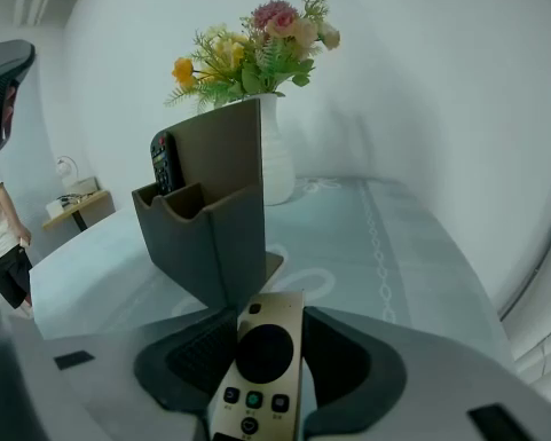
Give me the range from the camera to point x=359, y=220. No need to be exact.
262 mm
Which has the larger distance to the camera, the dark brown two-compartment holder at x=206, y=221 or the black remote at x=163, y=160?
the black remote
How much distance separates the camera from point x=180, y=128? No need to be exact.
156 mm
